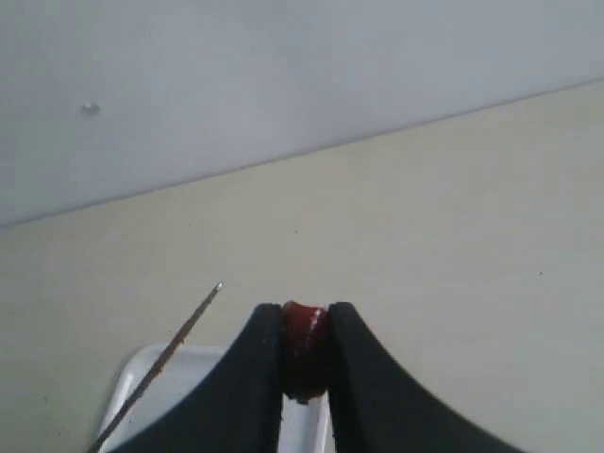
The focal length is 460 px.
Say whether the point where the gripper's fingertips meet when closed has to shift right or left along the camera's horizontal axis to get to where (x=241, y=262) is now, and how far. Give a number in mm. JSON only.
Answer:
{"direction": "left", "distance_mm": 57}

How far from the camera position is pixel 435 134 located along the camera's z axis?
0.425 metres

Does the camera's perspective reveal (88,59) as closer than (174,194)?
Yes

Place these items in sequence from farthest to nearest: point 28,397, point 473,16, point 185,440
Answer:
point 28,397
point 473,16
point 185,440

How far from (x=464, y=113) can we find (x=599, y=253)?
0.170m

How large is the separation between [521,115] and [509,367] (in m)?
0.214

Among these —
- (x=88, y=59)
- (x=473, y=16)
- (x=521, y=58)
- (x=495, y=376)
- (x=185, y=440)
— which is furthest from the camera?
(x=88, y=59)

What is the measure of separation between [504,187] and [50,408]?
17.31 inches

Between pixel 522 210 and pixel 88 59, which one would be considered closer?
pixel 522 210

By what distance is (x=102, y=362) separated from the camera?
1.424 feet

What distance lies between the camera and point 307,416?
32.6 cm

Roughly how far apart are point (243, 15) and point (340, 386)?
12.98 inches

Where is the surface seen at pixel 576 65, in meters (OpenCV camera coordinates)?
(0.220, -0.114, 0.374)

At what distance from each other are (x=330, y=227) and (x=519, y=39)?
8.28 inches

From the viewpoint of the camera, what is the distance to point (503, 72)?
1.264 feet

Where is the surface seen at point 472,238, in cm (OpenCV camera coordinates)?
(12.9, 2.3, 35.2)

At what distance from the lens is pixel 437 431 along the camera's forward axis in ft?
0.213

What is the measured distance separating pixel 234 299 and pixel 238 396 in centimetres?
34.4

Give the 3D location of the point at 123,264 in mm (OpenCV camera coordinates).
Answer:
(-191, 61, 503)

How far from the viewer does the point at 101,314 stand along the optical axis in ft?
1.549

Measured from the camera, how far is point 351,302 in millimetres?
363

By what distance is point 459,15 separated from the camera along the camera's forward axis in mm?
346

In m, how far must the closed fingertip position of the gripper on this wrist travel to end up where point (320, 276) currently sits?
0.271

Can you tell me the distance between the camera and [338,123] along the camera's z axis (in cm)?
44.7

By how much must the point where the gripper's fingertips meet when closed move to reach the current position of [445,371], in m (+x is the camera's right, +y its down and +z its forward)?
(0.093, 0.073, 0.186)

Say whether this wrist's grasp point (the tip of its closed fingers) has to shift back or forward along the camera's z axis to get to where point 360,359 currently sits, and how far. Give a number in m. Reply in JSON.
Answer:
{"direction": "back", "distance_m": 0.032}

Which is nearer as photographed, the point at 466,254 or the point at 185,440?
the point at 185,440
